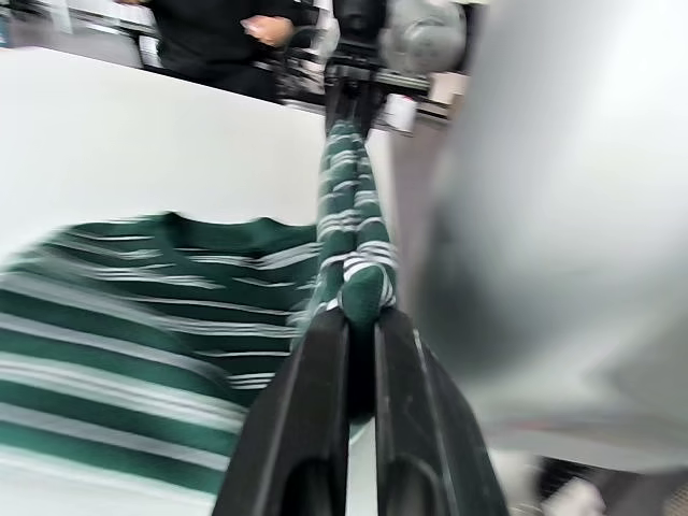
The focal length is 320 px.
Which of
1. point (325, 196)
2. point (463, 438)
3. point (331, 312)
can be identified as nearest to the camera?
point (463, 438)

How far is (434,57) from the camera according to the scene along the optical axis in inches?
12.99

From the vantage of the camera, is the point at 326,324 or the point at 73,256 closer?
the point at 326,324

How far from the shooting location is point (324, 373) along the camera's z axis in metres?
0.06

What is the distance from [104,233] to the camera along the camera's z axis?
10.34 inches

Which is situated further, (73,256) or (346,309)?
(73,256)

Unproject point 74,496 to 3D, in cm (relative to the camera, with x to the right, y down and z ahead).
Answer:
(-12.9, 10.0, 14.9)

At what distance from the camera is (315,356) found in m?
0.07

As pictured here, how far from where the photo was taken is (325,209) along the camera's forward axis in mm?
128

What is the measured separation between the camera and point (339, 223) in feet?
0.38

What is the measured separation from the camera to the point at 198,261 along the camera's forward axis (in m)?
0.27

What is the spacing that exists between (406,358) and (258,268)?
0.725ft

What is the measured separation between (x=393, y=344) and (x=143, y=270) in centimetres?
24.5

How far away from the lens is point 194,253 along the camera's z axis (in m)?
0.28

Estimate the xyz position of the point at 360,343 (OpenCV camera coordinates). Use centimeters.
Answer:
(0.2, 1.5, 7.6)

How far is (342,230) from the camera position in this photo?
11.1cm

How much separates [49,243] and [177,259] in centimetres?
8.2

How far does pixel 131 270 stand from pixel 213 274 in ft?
0.18

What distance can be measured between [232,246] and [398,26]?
0.859ft

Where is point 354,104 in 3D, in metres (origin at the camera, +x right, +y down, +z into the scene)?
(0.002, -0.162, 0.300)

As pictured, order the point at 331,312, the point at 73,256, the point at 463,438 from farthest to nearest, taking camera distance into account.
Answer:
1. the point at 73,256
2. the point at 331,312
3. the point at 463,438

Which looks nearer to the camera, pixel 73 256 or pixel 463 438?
pixel 463 438

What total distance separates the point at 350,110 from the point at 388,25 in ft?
0.31
